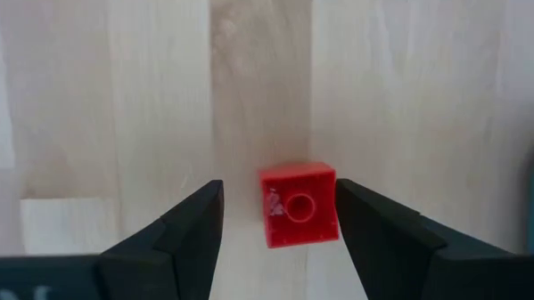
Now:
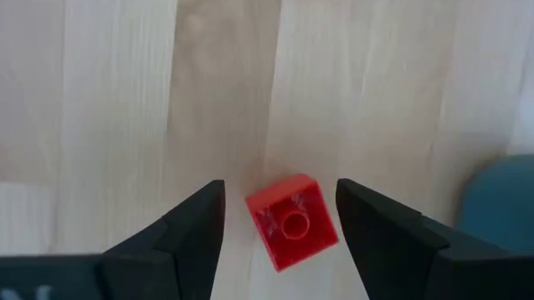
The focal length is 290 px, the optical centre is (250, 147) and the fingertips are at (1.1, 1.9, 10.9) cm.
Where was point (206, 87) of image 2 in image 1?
[245, 87]
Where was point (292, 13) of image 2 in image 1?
[325, 4]
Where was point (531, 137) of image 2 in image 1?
out of view
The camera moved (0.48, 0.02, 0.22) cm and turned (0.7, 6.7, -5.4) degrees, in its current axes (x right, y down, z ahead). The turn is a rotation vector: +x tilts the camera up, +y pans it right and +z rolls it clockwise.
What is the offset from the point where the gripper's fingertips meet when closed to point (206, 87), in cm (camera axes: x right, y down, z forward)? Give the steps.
Same point in image 1: (245, 87)
Lens distortion: small
Without the rotation = (245, 87) rotated by (-0.7, -6.7, 5.4) degrees = (217, 88)
Parallax in x = 217 − 206 = 11 px
Pixels from centre = 217 − 250 = -33 px
Depth = (focal length × move right − pixels from centre × move ahead) / parallax = (290 × 0.48 − (-33) × 0.22) / 11 = (139.2 − (-7.26)) / 11 = 146.46 / 11 = 13.3 cm
Right of the camera = (x − centre x) × depth / focal length = (206 − 250) × 13.3 / 290 = -2.0 cm
Down from the camera = (y − centre y) × depth / focal length = (87 − 147) × 13.3 / 290 = -2.8 cm
From the fingertips = (right, down, depth) − fingertips = (-2.0, -2.8, 13.3) − (1.1, 1.9, 10.9) = (-3.1, -4.7, 2.4) cm
If I closed now, would that point be between the fingertips? no
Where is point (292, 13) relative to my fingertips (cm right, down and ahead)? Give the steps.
Same point in image 1: (325, 4)
Lens distortion: small
Without the rotation = (325, 4) rotated by (-0.7, -6.7, 5.4) degrees = (302, 18)
Parallax in x = 302 − 292 = 10 px
Pixels from centre = 302 − 250 = 52 px
Depth = (focal length × move right − pixels from centre × move ahead) / parallax = (290 × 0.48 − 52 × 0.22) / 10 = (139.2 − 11.44) / 10 = 127.76 / 10 = 12.8 cm
Right of the camera = (x − centre x) × depth / focal length = (292 − 250) × 12.8 / 290 = 1.9 cm
Down from the camera = (y − centre y) × depth / focal length = (13 − 147) × 12.8 / 290 = -5.9 cm
From the fingertips = (right, down, depth) − fingertips = (1.9, -5.9, 12.8) − (1.1, 1.9, 10.9) = (0.8, -7.8, 1.9) cm
If I closed now, would that point be between the fingertips? no
